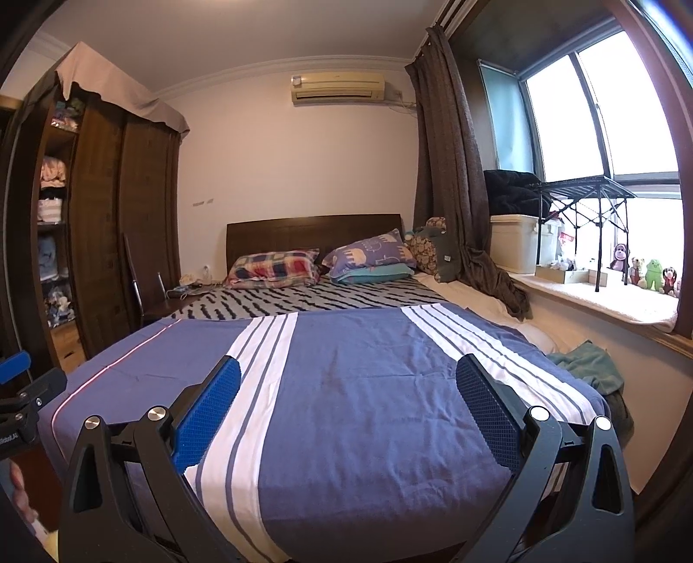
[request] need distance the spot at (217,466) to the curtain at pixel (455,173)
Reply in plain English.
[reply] In the real scene, the spot at (217,466) and the curtain at pixel (455,173) are separated by 1.745 meters, point to point.
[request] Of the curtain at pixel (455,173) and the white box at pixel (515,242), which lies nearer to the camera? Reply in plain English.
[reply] Checking the curtain at pixel (455,173) against the white box at pixel (515,242), the one with less depth is the white box.
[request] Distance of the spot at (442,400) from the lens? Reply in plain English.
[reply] Along the camera's viewing axis, the spot at (442,400) is 0.488 meters out.
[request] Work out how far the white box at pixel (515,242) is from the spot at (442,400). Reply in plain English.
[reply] In the real scene, the white box at pixel (515,242) and the spot at (442,400) are separated by 1.110 meters, point to point.
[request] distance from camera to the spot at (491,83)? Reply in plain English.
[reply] The camera's distance to the spot at (491,83) comes out to 1.421 meters.
